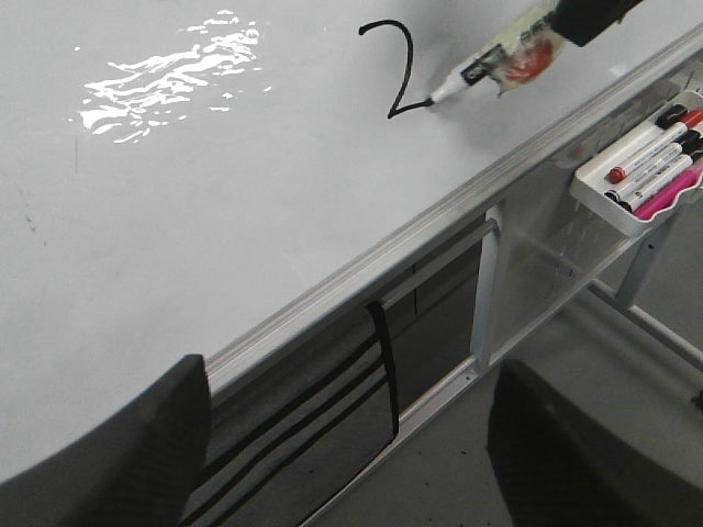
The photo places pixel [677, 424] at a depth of one hundred five centimetres.
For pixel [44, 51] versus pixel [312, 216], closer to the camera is pixel [44, 51].
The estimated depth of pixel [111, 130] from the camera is twenty-six centimetres.
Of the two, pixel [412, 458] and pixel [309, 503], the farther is pixel [412, 458].
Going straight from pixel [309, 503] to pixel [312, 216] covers thirty-nine centimetres.
